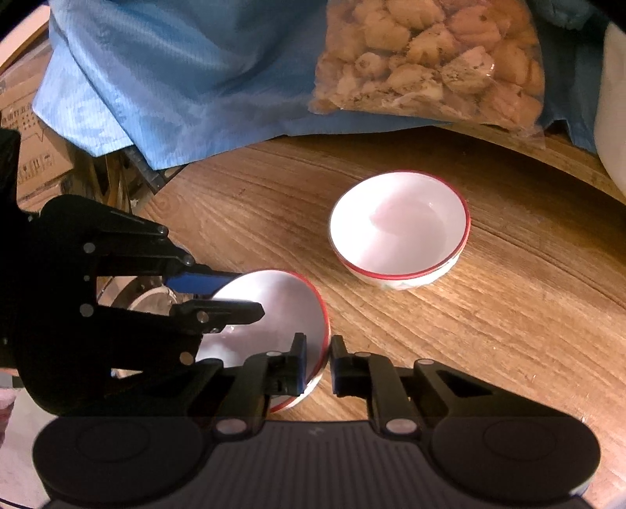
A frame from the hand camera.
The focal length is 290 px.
point 239,106 depth beyond point 490,278 (mm): 170
point 124,294 to point 384,121 straight line (mm): 282
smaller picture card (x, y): Not found
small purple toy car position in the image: Small purple toy car not visible
blue cloth (x, y): 176,71
